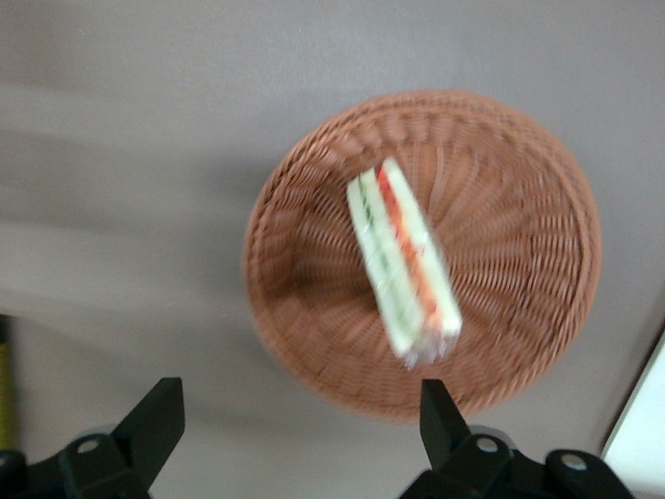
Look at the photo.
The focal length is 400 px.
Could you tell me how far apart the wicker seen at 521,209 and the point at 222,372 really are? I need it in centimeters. 34.0 cm
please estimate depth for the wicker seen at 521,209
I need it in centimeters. 35.4 cm
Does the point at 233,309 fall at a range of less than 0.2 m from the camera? no
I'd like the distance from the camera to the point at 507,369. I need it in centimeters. 37.1 cm
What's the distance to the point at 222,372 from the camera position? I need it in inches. 17.1 in
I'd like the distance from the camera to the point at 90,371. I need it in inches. 17.4 in
